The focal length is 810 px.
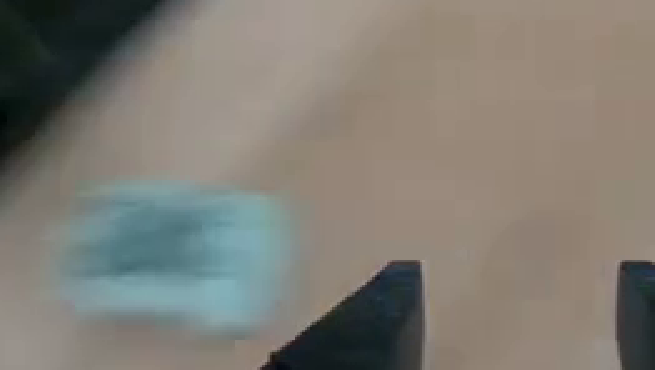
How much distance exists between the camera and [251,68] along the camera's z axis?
214 millimetres

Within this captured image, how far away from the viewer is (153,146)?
0.209 meters

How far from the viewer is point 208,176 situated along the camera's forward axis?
0.204 meters

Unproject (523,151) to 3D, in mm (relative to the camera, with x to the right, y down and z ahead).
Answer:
(48, -8, 194)

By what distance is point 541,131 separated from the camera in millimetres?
195

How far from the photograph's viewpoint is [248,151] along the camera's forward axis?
20.5 cm

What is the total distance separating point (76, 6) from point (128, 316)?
0.268 feet

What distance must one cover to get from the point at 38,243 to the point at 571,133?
0.427 feet

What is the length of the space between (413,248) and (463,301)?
0.056 ft

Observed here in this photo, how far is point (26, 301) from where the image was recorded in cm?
19.7

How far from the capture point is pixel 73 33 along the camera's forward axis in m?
0.219

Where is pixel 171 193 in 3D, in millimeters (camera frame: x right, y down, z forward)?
(-36, 2, 201)

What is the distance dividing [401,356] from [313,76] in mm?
136

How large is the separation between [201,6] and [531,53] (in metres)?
0.090

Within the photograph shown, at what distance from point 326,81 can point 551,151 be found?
6.0cm

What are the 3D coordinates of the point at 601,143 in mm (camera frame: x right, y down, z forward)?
(67, -10, 191)

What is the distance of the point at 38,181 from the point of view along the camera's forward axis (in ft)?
0.689

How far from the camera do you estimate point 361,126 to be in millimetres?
203
